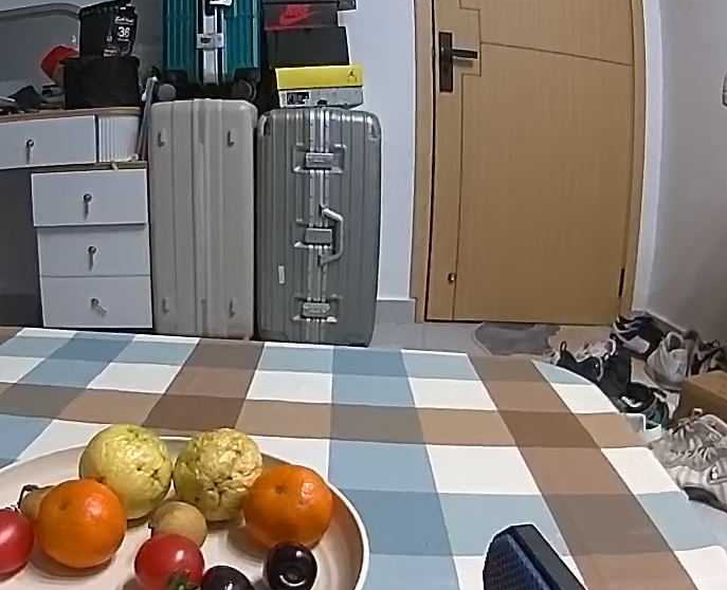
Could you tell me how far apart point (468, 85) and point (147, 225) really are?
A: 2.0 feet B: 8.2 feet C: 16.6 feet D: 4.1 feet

D

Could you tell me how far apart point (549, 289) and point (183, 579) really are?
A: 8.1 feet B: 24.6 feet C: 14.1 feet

A

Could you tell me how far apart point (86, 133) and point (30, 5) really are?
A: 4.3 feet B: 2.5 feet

B

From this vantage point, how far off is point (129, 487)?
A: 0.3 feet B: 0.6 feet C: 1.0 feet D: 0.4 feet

C

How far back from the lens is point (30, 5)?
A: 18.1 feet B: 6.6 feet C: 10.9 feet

B

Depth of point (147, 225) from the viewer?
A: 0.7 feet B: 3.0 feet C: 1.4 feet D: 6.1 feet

D

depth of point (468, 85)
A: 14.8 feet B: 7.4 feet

B

